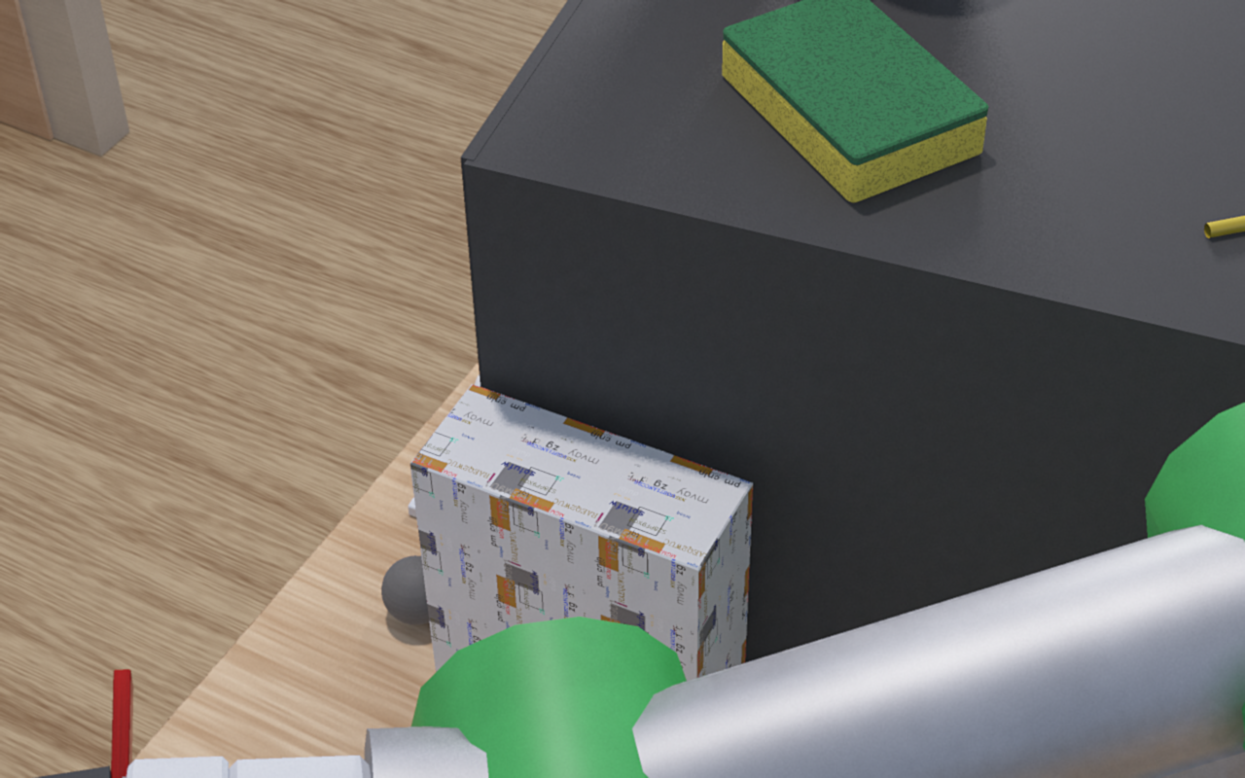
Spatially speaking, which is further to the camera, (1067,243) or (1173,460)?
(1067,243)

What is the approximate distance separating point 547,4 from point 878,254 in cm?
225.0

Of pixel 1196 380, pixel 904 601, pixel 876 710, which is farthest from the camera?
pixel 904 601

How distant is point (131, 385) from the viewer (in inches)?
100.75

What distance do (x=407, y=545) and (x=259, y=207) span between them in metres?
1.601

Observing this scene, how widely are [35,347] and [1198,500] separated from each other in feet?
6.891

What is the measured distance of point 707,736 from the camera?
698mm

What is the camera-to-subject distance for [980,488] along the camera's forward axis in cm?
100.4

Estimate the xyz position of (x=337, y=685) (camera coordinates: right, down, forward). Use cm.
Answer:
(-16.1, 16.7, 119.4)

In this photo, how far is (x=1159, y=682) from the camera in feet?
2.251

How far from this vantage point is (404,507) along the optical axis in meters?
1.289

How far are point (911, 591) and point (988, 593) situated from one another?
357mm

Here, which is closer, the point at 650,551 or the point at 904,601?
the point at 650,551

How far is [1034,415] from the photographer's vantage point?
0.960 meters

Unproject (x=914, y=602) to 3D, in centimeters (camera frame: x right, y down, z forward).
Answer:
(14.9, 10.9, 107.7)

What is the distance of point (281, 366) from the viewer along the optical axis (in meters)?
2.579

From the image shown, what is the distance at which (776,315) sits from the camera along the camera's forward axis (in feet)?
3.201
